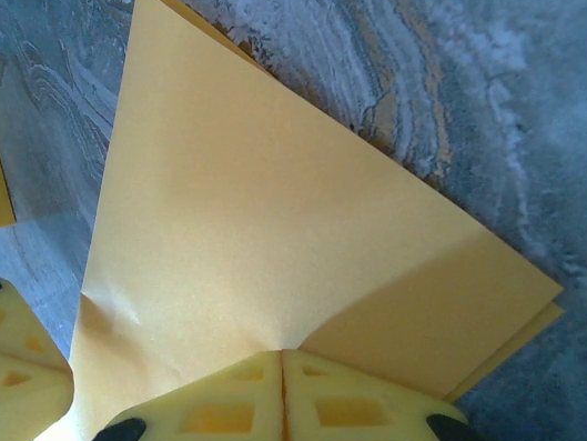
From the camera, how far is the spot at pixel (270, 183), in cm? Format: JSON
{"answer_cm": 8.2}
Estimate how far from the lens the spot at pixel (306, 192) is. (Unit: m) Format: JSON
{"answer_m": 0.077}
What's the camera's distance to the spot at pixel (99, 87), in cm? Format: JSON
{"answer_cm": 11.9}
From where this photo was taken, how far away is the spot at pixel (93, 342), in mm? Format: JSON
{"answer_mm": 153}
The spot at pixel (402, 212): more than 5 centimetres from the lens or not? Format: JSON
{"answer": true}
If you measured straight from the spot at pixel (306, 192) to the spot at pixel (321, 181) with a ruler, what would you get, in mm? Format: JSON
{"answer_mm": 4}
